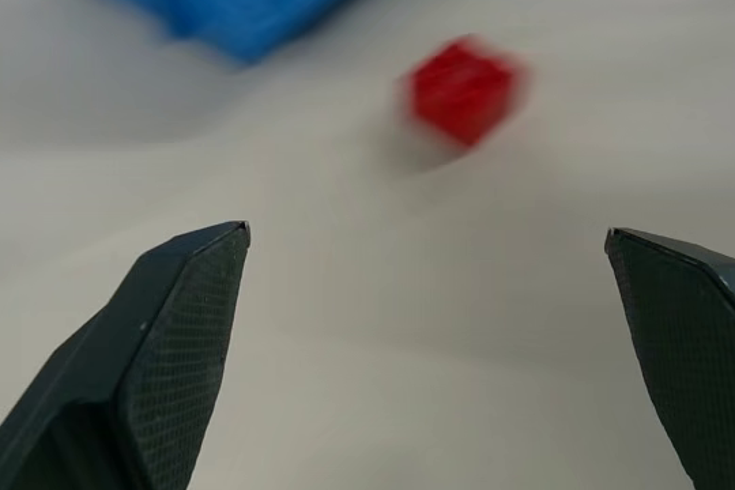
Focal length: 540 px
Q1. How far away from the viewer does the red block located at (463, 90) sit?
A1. 19 cm from the camera.

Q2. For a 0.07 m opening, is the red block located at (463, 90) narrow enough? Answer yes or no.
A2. yes

